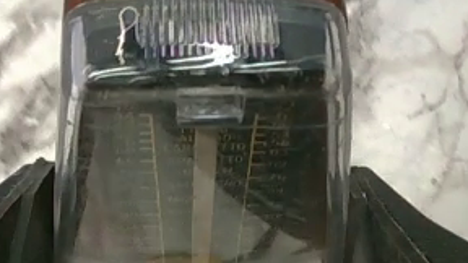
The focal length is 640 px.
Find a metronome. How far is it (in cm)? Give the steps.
Position in the image: (200, 184)
Edges: (57, 148), (348, 160)
Size in the image = √((348 - 57)² + (160 - 148)²) = 291 px
Physical size ≈ 5.3 cm
Depth = focal length · physical size / size in the image = 640 · 5.3 / 291 = 11.7 cm
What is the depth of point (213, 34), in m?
0.106
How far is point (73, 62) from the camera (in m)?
0.108
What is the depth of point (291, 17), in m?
0.110
